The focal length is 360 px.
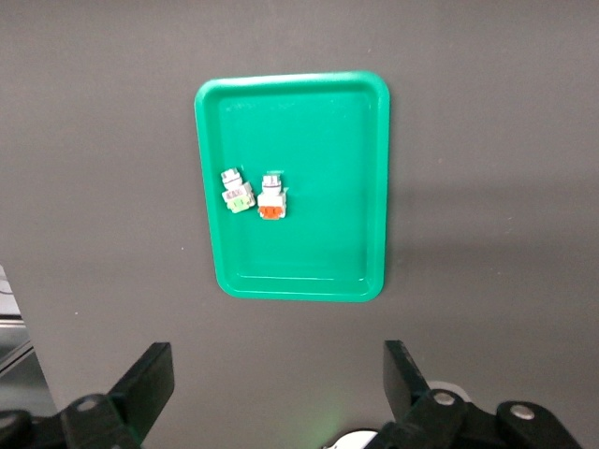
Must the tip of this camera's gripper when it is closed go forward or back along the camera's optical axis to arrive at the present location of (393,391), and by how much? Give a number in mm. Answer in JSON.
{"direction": "back", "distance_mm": 30}

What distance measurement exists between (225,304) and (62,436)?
546 millimetres

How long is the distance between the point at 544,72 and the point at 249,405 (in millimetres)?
722

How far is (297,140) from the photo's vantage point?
1.713 feet

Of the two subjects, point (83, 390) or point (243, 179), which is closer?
point (243, 179)

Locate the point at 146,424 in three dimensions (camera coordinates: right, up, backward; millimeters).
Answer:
(-55, -69, -126)

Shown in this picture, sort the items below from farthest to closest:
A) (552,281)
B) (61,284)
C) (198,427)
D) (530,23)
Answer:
1. (198,427)
2. (61,284)
3. (552,281)
4. (530,23)

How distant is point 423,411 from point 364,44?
1.556ft

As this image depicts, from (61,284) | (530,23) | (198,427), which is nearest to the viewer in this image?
(530,23)

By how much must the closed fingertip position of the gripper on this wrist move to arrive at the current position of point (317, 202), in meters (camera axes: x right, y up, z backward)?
(0.033, 0.101, -0.384)

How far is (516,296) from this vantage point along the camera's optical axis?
552 mm

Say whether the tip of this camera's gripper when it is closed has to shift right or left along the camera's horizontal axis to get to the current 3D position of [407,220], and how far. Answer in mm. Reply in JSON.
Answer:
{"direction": "right", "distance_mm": 166}

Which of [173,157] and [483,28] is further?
[173,157]

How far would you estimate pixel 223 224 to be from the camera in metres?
0.560

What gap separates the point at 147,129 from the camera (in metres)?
0.551

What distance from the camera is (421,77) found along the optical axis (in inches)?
18.63

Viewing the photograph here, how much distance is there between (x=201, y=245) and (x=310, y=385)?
0.324 m

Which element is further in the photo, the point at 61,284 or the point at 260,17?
the point at 61,284

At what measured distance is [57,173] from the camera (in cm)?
59.8

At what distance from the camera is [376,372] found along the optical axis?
0.635m

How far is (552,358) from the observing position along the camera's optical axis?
57.6 cm

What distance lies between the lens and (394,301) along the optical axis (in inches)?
23.00

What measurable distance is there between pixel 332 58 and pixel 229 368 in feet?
1.824

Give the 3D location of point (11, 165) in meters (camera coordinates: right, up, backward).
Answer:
(-0.489, 0.107, -0.605)

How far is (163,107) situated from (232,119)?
0.109m

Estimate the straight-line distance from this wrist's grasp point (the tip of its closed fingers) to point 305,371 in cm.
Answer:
53.1

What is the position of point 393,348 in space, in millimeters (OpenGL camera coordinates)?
(35, -46, -139)
